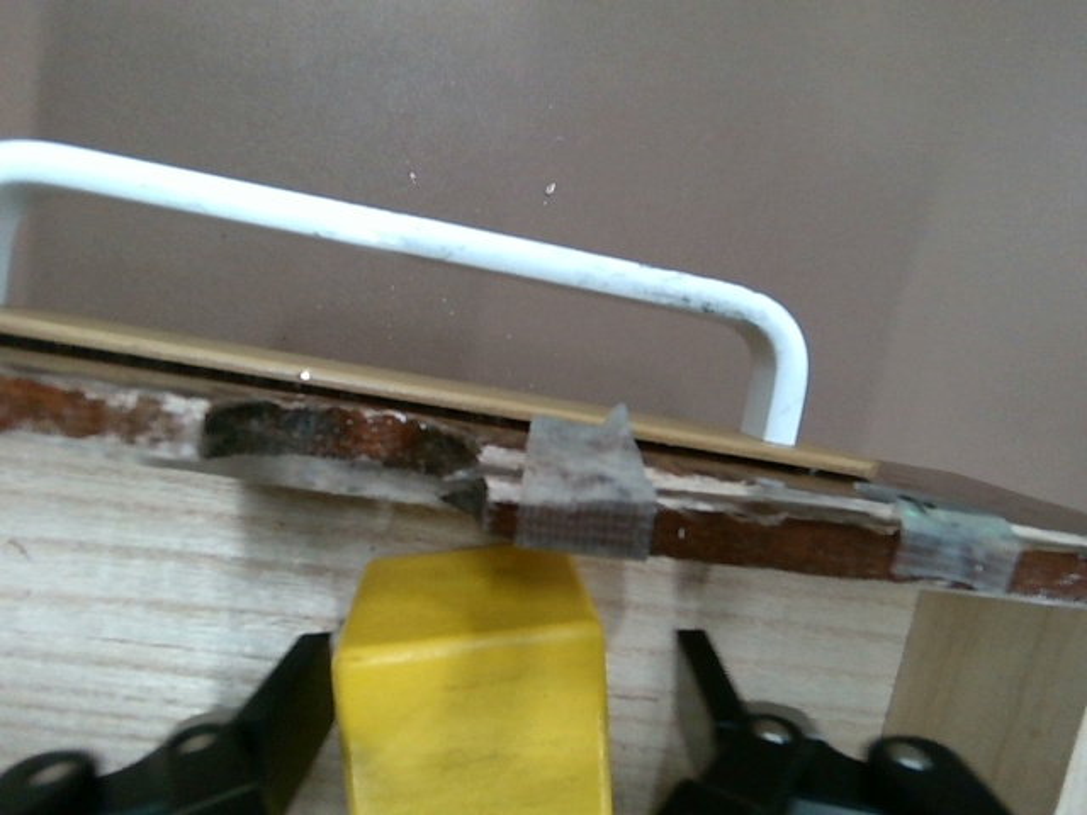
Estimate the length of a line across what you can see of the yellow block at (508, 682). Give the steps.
Physical size ≈ 4.6 cm
Endpoints: (335, 690), (603, 678)
Size in pixels = √((603 − 335)² + (690 − 678)²) = 268 px
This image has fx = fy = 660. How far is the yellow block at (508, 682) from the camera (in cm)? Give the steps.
Distance from the camera = focal length × physical size ÷ size in pixels = 660 × 4.6 ÷ 268 = 11.3 cm
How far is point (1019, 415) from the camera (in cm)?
30.9
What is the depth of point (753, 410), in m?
0.142
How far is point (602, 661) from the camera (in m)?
0.117
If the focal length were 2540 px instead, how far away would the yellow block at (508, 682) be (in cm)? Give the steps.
Distance from the camera = focal length × physical size ÷ size in pixels = 2540 × 4.6 ÷ 268 = 43.6 cm
